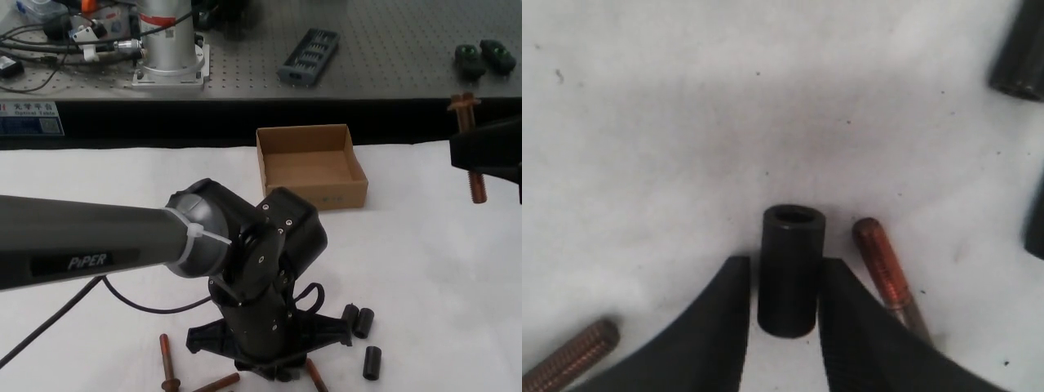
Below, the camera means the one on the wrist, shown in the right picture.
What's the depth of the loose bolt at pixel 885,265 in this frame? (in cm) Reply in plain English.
In this image, the depth of the loose bolt at pixel 885,265 is roughly 12.6 cm.

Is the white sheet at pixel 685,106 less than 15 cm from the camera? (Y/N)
Y.

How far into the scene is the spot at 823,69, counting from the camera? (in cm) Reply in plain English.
The spot at 823,69 is at a depth of 11.1 cm.

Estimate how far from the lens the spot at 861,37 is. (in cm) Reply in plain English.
The range from the camera to the spot at 861,37 is 11.1 cm.

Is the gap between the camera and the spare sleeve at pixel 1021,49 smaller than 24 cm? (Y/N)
Y.

